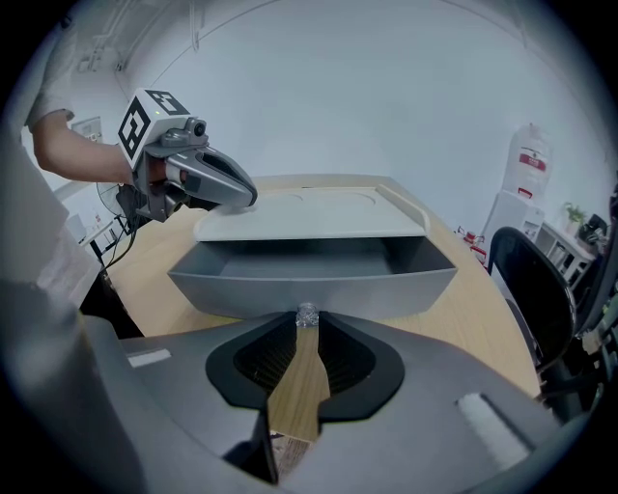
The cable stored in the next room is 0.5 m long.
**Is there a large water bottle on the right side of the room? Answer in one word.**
Yes

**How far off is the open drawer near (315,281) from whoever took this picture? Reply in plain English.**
Along the camera's viewing axis, the open drawer near (315,281) is 0.103 metres out.

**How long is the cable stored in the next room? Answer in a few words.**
0.5 m long

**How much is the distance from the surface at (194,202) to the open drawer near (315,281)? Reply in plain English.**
The 3D distance between the surface at (194,202) and the open drawer near (315,281) comes to 0.210 metres.

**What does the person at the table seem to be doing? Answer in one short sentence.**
They seem to be using hand-held grippers to open or close a grey drawer-like box with a white top.

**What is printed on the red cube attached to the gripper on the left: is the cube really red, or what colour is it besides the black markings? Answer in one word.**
White

